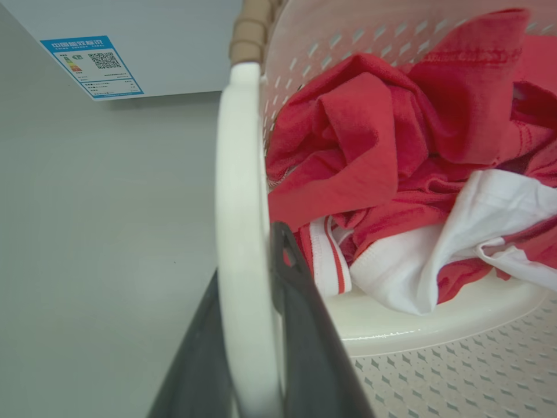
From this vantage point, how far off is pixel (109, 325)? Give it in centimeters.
I'd say 33.5 cm.
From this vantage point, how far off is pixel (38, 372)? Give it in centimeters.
I'd say 30.8 cm.
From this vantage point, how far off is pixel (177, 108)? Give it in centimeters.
I'd say 41.3 cm.
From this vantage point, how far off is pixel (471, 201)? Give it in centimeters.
I'd say 14.5 cm.
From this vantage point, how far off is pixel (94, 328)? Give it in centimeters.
I'd say 33.1 cm.
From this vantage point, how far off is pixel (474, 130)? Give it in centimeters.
I'd say 13.8 cm.
